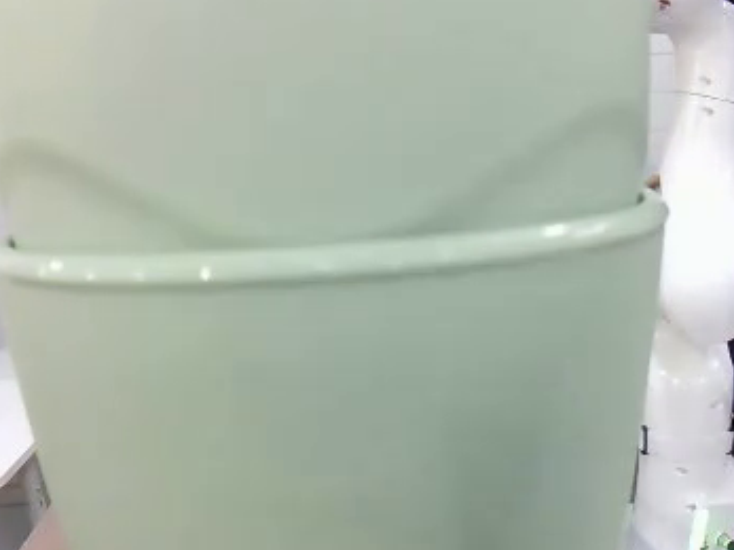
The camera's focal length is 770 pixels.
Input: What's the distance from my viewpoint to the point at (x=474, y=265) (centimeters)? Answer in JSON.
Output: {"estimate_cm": 6.3}
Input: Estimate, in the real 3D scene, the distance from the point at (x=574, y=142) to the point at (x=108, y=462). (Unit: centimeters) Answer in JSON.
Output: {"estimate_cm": 5.3}
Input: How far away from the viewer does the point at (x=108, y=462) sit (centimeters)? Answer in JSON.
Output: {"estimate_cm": 7.0}
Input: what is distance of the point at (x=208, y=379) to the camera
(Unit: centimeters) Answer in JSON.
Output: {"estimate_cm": 6.4}
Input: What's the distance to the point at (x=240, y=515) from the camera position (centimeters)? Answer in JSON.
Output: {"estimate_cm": 6.8}
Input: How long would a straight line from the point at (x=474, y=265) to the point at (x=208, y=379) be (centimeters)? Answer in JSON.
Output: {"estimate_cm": 2.4}
